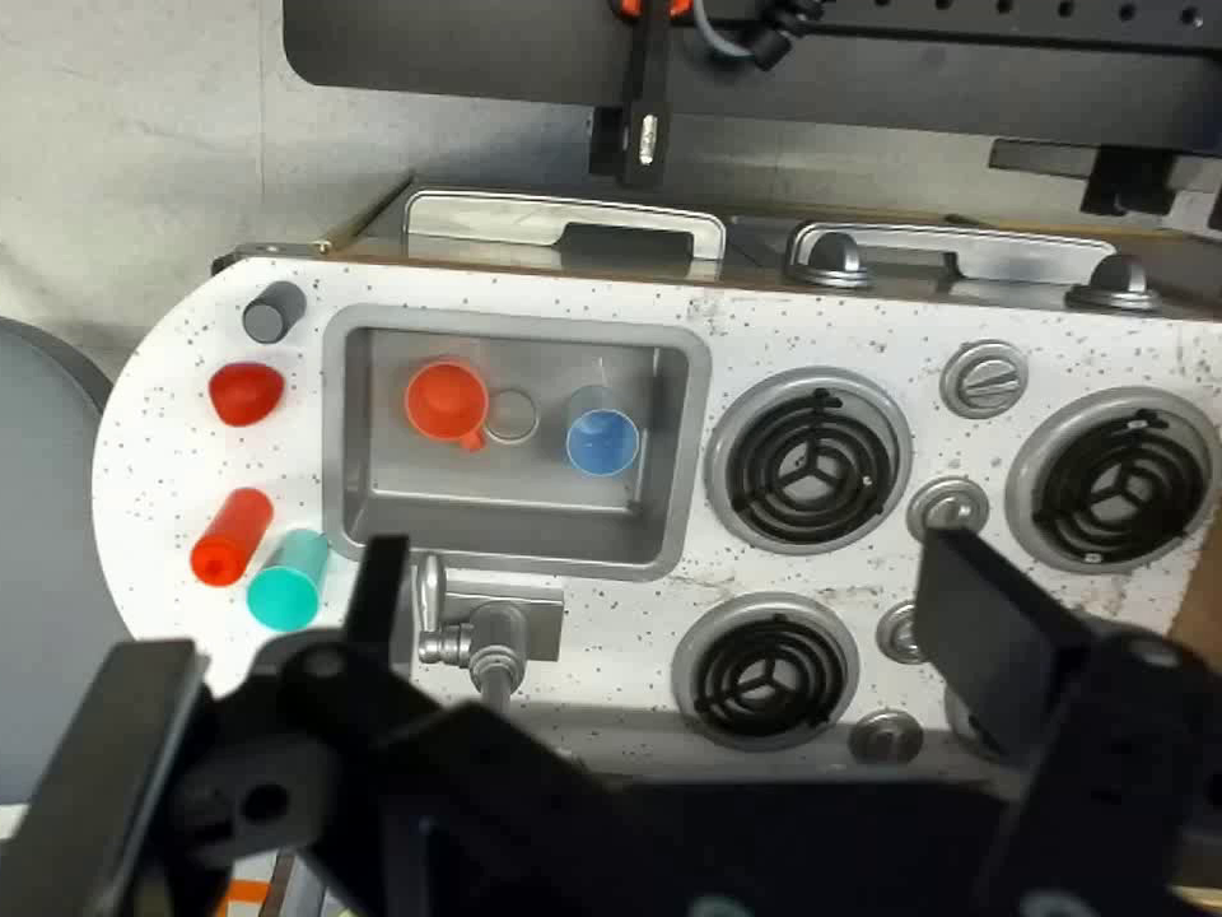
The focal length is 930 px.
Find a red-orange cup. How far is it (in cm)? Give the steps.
Location: (447, 401)
Edges: (405, 391), (487, 409)
Size in pixels = √((487 − 405)² + (409 − 391)²) = 84 px
True size ≈ 5.9 cm
Depth = focal length × true size ÷ size in pixels = 930 × 5.9 ÷ 84 = 65.3 cm
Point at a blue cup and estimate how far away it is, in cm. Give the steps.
Location: (603, 441)
Edges: (568, 430), (638, 430)
Size in pixels = 638 − 568 = 70 px
True size ≈ 4.7 cm
Depth = focal length × true size ÷ size in pixels = 930 × 4.7 ÷ 70 = 62.4 cm
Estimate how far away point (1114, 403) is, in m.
0.605
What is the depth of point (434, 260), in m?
0.613
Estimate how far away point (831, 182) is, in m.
1.068
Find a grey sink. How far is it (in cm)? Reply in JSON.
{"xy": [518, 524], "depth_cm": 70.0}
